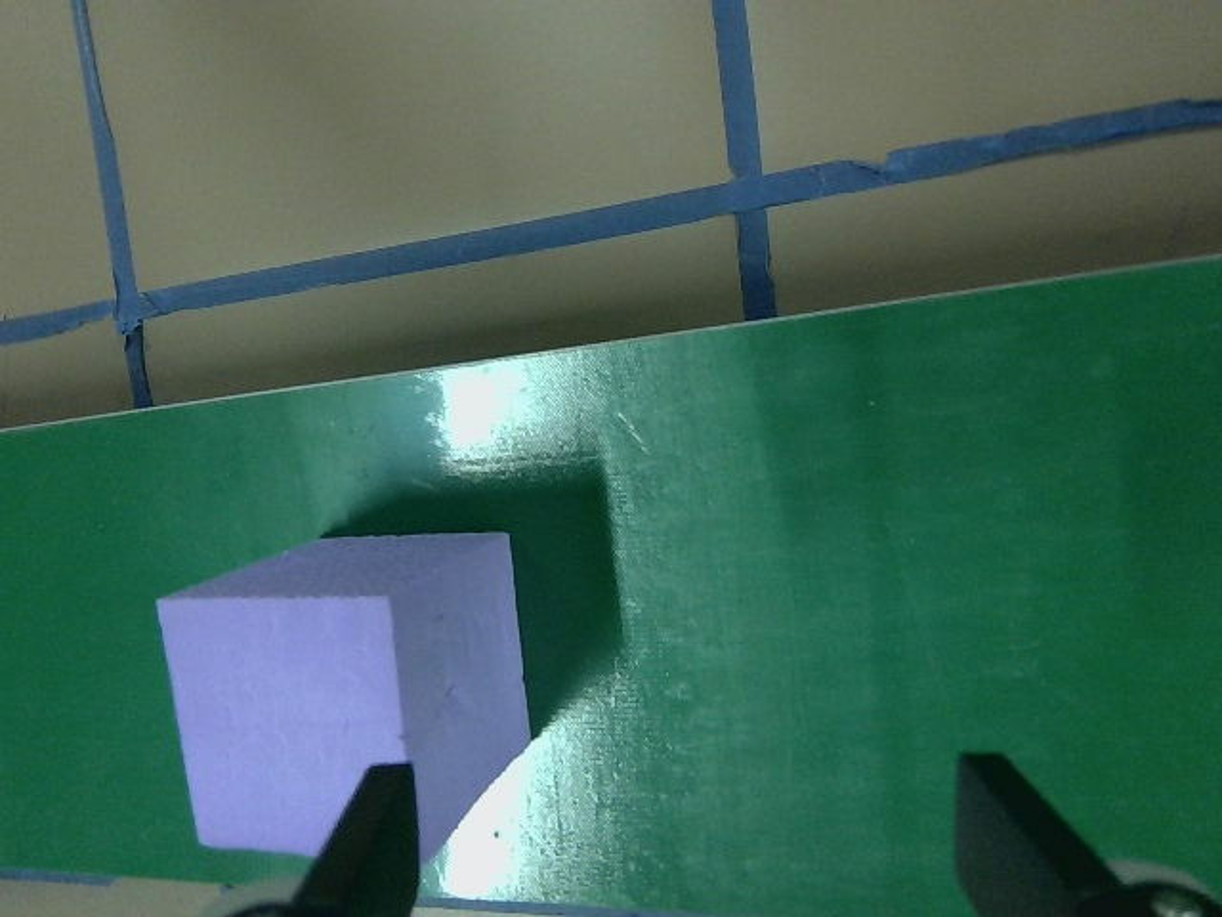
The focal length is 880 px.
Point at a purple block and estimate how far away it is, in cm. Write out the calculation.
Pixel: (337, 658)
Edges: (178, 720), (521, 683)
Size in pixels = √((521 - 178)² + (720 - 683)²) = 345 px
Real size ≈ 8.2 cm
Depth = focal length · real size / size in pixels = 880 · 8.2 / 345 = 20.9 cm
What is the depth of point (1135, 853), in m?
0.200
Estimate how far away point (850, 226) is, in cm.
26.9
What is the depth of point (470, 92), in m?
0.297
